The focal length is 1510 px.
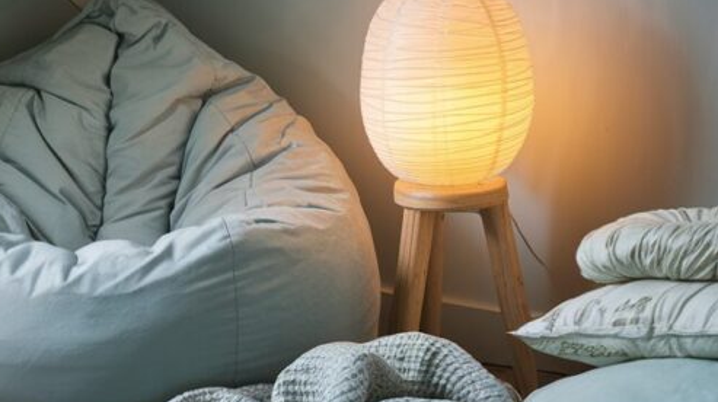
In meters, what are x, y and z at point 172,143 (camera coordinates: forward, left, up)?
(3.10, 0.38, 0.12)

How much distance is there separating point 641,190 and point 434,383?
72 cm

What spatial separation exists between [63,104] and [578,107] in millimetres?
1043

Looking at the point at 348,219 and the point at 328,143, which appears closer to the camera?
the point at 348,219

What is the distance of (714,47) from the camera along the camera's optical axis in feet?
9.49

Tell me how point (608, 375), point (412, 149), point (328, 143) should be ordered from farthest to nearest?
point (328, 143), point (412, 149), point (608, 375)

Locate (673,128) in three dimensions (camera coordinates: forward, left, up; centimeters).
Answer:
(296, -60, 14)

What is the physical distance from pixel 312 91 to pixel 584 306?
1.08 m

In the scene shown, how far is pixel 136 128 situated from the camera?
3.09 metres

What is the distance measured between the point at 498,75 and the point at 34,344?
974 millimetres

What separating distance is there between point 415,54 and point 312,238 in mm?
388

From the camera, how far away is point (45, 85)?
3078 millimetres

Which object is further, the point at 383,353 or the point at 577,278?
the point at 577,278

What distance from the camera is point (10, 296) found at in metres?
2.45

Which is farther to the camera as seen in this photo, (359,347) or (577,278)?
(577,278)

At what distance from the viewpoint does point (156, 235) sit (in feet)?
9.84

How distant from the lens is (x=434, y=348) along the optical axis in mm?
2546

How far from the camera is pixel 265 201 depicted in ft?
9.17

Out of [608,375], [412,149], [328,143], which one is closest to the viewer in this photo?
[608,375]

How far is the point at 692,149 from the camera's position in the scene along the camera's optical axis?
2.95 meters

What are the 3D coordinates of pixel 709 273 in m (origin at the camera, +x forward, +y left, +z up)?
(2.44, -0.55, -0.11)

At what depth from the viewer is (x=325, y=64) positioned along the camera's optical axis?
3.34m

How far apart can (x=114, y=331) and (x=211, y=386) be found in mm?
202
